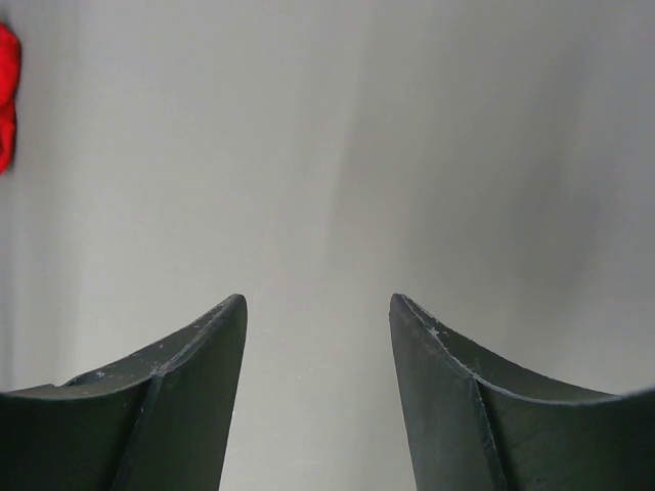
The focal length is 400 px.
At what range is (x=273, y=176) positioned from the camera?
0.27 metres

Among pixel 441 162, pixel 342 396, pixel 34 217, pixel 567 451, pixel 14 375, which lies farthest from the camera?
pixel 14 375

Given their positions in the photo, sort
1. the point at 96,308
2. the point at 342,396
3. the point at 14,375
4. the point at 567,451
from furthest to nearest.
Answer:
the point at 14,375 > the point at 96,308 > the point at 342,396 > the point at 567,451

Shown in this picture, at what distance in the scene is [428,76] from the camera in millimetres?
211

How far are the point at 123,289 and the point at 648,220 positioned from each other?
391 millimetres

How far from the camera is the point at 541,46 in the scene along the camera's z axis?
0.18 meters

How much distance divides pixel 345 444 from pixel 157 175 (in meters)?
0.26

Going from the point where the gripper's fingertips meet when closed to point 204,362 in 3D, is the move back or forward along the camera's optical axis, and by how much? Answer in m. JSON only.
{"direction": "back", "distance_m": 0.053}

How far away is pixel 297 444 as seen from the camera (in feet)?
0.92

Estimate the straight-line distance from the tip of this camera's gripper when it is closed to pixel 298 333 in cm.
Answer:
12.7

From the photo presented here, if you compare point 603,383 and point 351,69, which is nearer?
point 603,383

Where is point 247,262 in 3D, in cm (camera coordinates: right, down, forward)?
(-5.8, 1.0, 28.9)

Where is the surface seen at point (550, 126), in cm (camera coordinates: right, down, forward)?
(10.3, -5.7, 18.4)

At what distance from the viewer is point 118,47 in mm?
350

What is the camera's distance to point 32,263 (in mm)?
470

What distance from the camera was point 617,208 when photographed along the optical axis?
17.3 centimetres

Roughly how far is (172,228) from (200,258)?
40 millimetres

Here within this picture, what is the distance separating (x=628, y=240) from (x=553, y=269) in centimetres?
3.2

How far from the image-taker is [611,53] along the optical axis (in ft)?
0.56

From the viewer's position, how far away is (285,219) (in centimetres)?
26.8

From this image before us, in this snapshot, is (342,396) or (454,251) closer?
(454,251)

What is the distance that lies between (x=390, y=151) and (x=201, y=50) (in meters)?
0.17

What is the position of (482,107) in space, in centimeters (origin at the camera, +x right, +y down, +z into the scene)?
(7.7, -7.0, 19.8)

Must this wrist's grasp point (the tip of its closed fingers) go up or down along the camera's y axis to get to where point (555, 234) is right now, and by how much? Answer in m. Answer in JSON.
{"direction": "up", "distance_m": 0.027}

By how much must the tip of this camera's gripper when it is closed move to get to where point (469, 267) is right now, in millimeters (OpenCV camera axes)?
(77, -11, 59)

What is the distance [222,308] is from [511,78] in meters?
0.17
